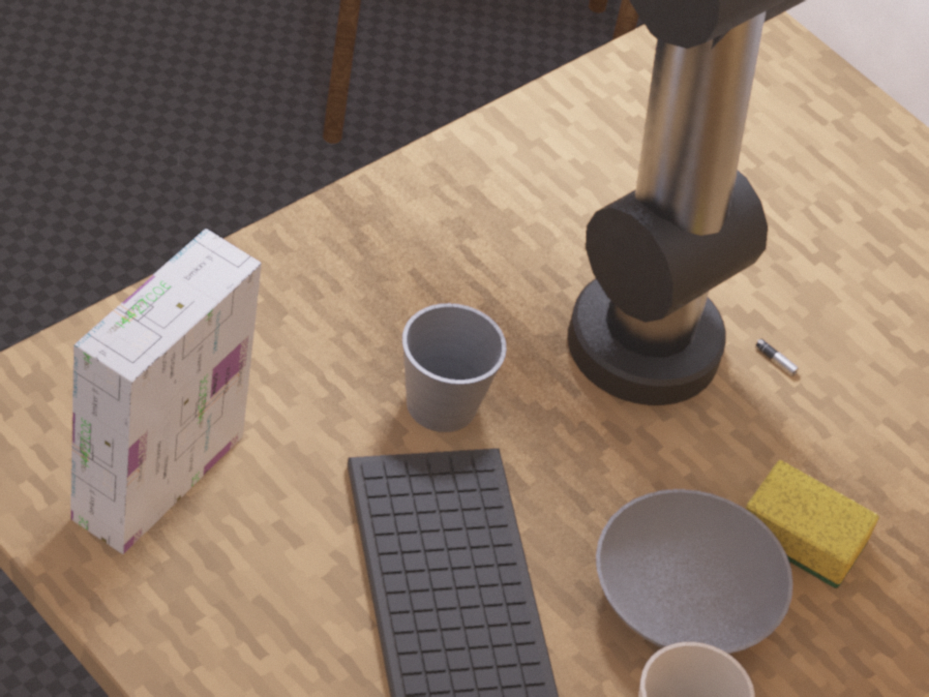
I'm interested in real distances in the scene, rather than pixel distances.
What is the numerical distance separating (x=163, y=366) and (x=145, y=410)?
4.0cm

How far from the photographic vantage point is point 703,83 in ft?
5.940

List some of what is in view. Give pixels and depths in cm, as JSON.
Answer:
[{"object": "battery", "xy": [776, 357], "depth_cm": 208.7}, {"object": "sponge", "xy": [813, 523], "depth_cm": 193.3}]

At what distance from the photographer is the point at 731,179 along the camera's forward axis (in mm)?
1902

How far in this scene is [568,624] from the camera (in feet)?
6.167

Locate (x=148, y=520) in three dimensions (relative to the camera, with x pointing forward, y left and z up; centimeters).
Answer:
(187.1, 25.3, -13.8)

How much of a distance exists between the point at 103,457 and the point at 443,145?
0.570m

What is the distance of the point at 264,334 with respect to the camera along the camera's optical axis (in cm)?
203.3

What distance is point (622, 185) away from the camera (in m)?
2.214

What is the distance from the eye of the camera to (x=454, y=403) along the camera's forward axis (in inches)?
76.69

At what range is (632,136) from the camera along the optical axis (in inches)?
88.95

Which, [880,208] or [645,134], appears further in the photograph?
[880,208]

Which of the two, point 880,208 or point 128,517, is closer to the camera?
point 128,517

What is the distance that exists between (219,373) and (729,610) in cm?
45.8

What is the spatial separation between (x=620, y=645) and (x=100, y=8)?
1.939m

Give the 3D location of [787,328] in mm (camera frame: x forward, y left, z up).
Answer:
(2124, -294, 18)

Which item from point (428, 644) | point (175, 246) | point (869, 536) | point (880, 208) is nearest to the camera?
point (428, 644)

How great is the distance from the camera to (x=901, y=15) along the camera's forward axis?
2.289 metres
